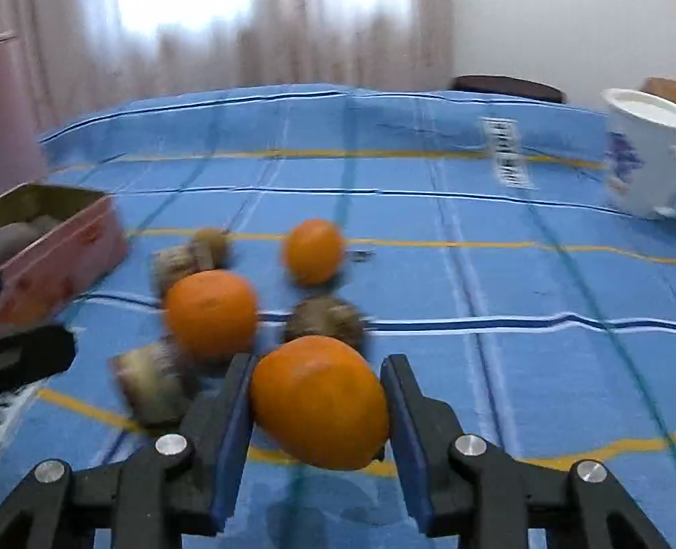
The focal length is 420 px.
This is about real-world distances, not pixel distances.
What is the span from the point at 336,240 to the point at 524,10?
2.455 meters

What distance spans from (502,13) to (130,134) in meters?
2.356

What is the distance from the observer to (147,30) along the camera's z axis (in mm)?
996

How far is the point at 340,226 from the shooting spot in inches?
11.41

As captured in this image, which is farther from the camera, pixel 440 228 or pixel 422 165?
pixel 422 165

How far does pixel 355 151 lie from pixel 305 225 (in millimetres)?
192

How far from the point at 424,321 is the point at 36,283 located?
0.222 metres

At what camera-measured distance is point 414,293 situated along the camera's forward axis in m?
0.224

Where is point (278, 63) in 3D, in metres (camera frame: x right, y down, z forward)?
(-0.207, -0.749, 1.331)

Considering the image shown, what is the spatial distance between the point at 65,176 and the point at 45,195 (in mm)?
169

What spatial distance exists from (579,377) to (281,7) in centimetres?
149.6

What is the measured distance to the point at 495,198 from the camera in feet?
1.054

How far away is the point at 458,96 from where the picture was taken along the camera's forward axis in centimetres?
40.6

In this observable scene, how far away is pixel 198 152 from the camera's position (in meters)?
0.426

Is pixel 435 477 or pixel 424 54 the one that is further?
pixel 424 54

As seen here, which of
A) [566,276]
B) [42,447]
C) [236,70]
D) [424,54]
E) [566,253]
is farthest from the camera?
[424,54]

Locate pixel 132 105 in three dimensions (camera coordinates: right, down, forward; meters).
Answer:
(-0.273, -0.225, 0.474)

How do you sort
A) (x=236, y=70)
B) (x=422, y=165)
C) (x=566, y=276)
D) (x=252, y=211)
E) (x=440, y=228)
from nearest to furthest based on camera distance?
(x=566, y=276), (x=440, y=228), (x=252, y=211), (x=422, y=165), (x=236, y=70)

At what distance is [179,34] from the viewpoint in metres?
1.094

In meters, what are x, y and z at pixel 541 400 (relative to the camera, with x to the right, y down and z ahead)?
(0.087, 0.054, 0.155)

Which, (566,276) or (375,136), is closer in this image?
(566,276)

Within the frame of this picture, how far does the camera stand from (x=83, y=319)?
0.211 meters

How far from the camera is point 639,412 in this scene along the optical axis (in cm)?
13.9
